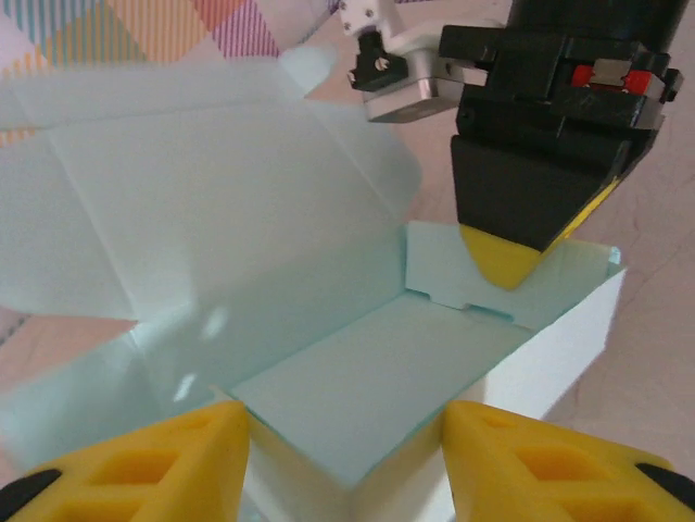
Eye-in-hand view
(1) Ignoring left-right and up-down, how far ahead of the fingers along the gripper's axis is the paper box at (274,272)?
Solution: Approximately 0.110 metres.
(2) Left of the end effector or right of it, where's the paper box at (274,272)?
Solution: left
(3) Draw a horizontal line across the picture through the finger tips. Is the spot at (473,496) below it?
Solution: Yes.
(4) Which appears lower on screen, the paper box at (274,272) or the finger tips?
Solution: The finger tips.
